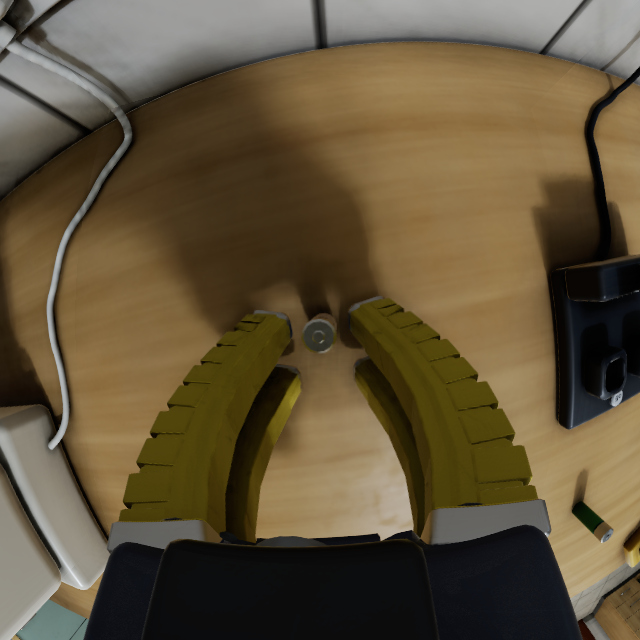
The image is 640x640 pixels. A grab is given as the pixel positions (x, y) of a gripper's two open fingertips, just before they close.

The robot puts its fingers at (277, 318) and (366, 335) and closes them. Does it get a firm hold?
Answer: Yes

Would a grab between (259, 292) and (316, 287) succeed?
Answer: No

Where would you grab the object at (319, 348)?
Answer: [[288, 314], [354, 345]]

